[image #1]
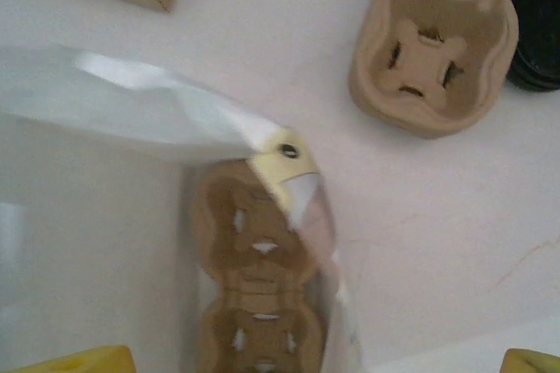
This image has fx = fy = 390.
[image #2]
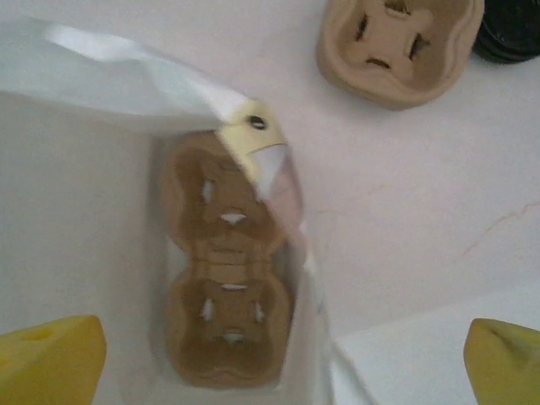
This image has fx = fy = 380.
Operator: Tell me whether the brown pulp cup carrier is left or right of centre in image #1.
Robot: Right
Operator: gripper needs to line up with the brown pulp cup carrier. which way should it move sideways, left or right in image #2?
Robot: Right
